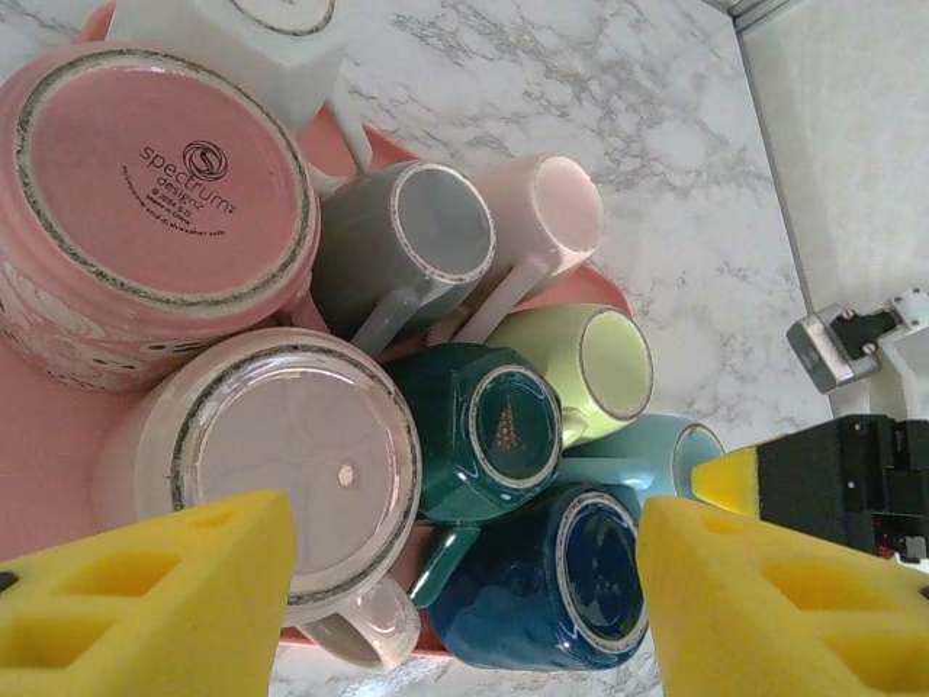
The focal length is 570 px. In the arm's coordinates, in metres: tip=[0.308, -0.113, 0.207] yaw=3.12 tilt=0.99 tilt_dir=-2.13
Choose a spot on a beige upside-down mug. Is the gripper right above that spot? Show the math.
Beige upside-down mug: at (283, 465)
Where the gripper would land: (293, 516)
Error right in the picture ~ -0.004 m
Error up in the picture ~ 0.013 m
Picture right, in the arm's axes = (cos(yaw), sin(yaw)) = (cos(3.12), sin(3.12)) = (-1.000, 0.022)
Picture up, in the arm's axes = (-sin(yaw), cos(yaw)) = (-0.022, -1.000)
Move = error right * picture right + error up * picture up = -0.004 * (-1.000, 0.022) + 0.013 * (-0.022, -1.000) = (0.004, -0.013) m
New position = tip + move = (0.308, -0.113) + (0.004, -0.013) = (0.312, -0.126) m
Length of the move = sqrt(0.004**2 + (-0.013)**2) = 0.014 m
Lined up (within 0.02 m)? 0.014 < 0.02, so yes
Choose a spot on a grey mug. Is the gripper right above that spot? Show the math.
Grey mug: at (408, 240)
Where the gripper would land: (293, 516)
Error right in the picture ~ 0.040 m
Error up in the picture ~ 0.100 m
Picture right, in the arm's axes = (cos(yaw), sin(yaw)) = (cos(3.12), sin(3.12)) = (-1.000, 0.022)
Picture up, in the arm's axes = (-sin(yaw), cos(yaw)) = (-0.022, -1.000)
Move = error right * picture right + error up * picture up = 0.040 * (-1.000, 0.022) + 0.100 * (-0.022, -1.000) = (-0.042, -0.099) m
New position = tip + move = (0.308, -0.113) + (-0.042, -0.099) = (0.266, -0.212) m
Length of the move = sqrt((-0.042)**2 + (-0.099)**2) = 0.108 m
Lined up (within 0.02 m)? 0.108 >= 0.02, so no
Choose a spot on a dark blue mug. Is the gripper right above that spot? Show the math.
Dark blue mug: at (559, 588)
Where the gripper would land: (293, 516)
Error right in the picture ~ 0.128 m
Error up in the picture ~ -0.029 m
Picture right, in the arm's axes = (cos(yaw), sin(yaw)) = (cos(3.12), sin(3.12)) = (-1.000, 0.022)
Picture up, in the arm's axes = (-sin(yaw), cos(yaw)) = (-0.022, -1.000)
Move = error right * picture right + error up * picture up = 0.128 * (-1.000, 0.022) + (-0.029) * (-0.022, -1.000) = (-0.127, 0.032) m
New position = tip + move = (0.308, -0.113) + (-0.127, 0.032) = (0.181, -0.081) m
Length of the move = sqrt((-0.127)**2 + 0.032**2) = 0.131 m
Lined up (within 0.02 m)? 0.131 >= 0.02, so no
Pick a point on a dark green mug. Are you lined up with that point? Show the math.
Dark green mug: at (486, 427)
Where the gripper would land: (293, 516)
Error right in the picture ~ 0.072 m
Error up in the picture ~ 0.032 m
Picture right, in the arm's axes = (cos(yaw), sin(yaw)) = (cos(3.12), sin(3.12)) = (-1.000, 0.022)
Picture up, in the arm's axes = (-sin(yaw), cos(yaw)) = (-0.022, -1.000)
Move = error right * picture right + error up * picture up = 0.072 * (-1.000, 0.022) + 0.032 * (-0.022, -1.000) = (-0.073, -0.030) m
New position = tip + move = (0.308, -0.113) + (-0.073, -0.030) = (0.235, -0.143) m
Length of the move = sqrt((-0.073)**2 + (-0.030)**2) = 0.079 m
Lined up (within 0.02 m)? 0.079 >= 0.02, so no
